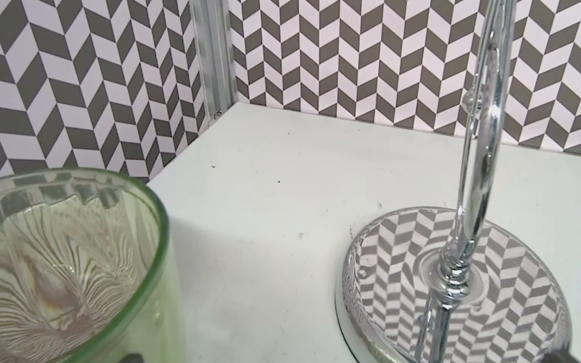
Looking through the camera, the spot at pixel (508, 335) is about 24.3 centimetres away.
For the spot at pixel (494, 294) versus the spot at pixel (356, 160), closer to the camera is the spot at pixel (494, 294).
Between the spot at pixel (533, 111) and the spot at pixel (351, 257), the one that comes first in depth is the spot at pixel (351, 257).
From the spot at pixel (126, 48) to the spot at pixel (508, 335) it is 40.0 centimetres.
